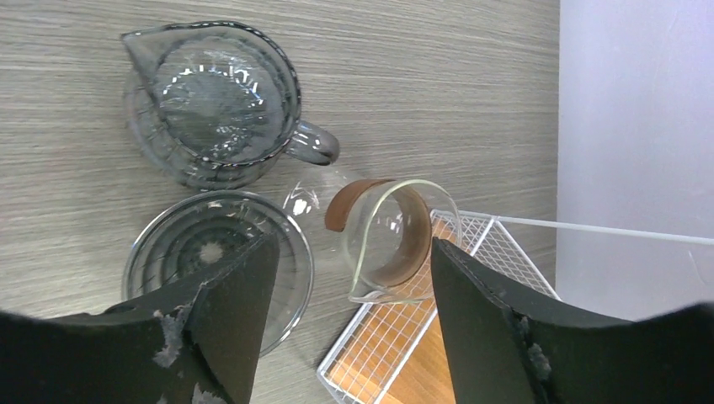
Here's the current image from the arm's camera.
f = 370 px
The spot at pixel (x=344, y=149) has a depth from the camera of 332 mm.
Judging by eye, the spot at pixel (x=404, y=113) is 361 mm from the camera.
The depth at the spot at pixel (x=290, y=136) is 211 mm.
The estimated depth of the spot at pixel (x=57, y=23) from the camera is 228 mm.
From the lens, the spot at pixel (x=354, y=228) is about 207 mm away.
